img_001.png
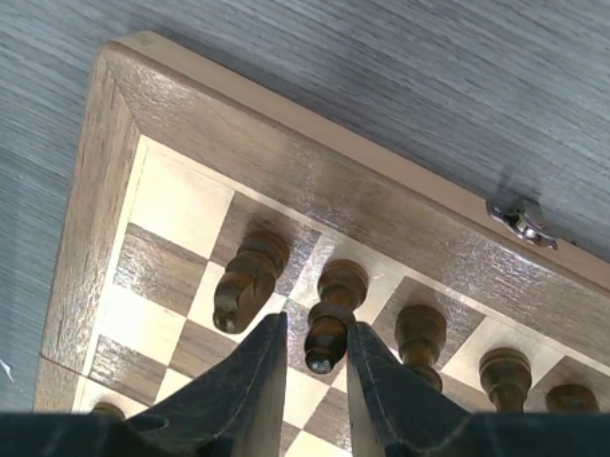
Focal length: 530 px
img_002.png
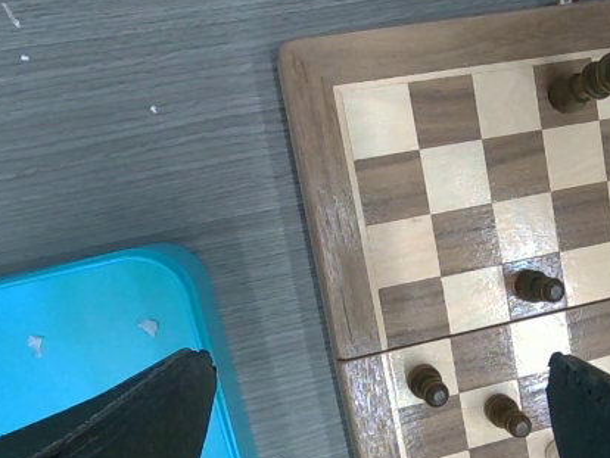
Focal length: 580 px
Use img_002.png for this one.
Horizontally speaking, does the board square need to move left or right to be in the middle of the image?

left

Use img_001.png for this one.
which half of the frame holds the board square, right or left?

left

